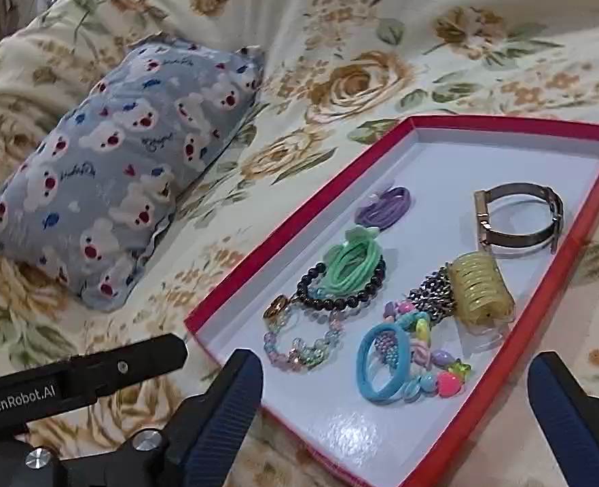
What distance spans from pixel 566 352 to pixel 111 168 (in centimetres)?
62.3

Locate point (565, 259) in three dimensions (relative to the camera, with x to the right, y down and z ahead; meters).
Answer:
(0.138, 0.009, 0.187)

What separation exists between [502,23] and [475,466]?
547mm

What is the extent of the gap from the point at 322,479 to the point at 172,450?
0.124 metres

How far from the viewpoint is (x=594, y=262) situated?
194 mm

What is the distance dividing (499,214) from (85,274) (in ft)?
1.815

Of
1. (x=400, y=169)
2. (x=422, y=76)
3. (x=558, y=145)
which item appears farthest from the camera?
(x=422, y=76)

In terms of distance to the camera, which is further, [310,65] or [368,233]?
[310,65]

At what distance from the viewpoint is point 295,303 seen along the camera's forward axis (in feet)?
0.977

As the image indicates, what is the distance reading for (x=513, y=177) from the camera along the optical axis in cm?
28.9

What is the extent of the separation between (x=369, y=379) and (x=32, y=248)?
578 millimetres

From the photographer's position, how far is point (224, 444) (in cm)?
9.1

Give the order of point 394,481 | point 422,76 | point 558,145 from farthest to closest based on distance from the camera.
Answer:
point 422,76
point 558,145
point 394,481

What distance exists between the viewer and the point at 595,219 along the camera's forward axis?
0.216 meters

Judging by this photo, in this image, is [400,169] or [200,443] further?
[400,169]

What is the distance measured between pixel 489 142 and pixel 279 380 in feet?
0.872

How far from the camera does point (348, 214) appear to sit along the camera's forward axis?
1.184ft

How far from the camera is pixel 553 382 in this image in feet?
0.268

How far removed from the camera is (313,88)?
657mm

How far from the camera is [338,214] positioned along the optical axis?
366 millimetres

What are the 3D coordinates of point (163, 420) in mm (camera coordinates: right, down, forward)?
(-127, 153, 335)

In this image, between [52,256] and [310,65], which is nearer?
[52,256]

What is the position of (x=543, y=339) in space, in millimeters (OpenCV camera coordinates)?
(121, 50, 181)
